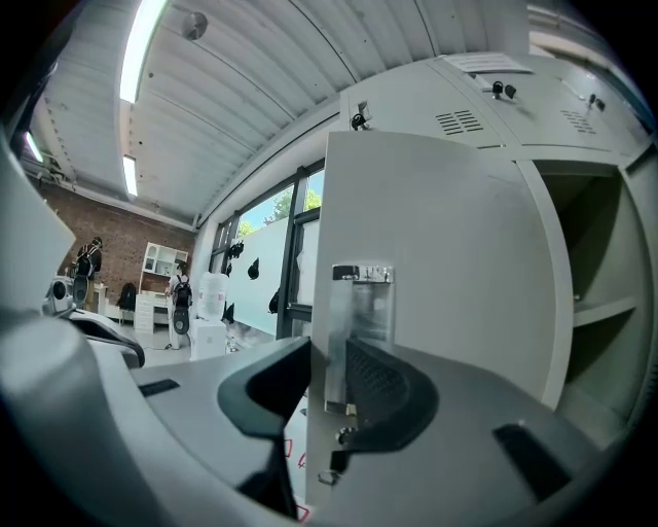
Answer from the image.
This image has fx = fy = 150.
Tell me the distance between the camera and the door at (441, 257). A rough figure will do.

104 mm

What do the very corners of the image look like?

Dark, from the fisheye lens

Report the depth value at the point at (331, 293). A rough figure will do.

108 mm

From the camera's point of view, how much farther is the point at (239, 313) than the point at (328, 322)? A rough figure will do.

1780 mm

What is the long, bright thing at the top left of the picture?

A ceiling light

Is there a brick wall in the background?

Yes, there is a brown brick wall at the back left.

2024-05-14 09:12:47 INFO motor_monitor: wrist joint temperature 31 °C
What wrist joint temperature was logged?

31 °C

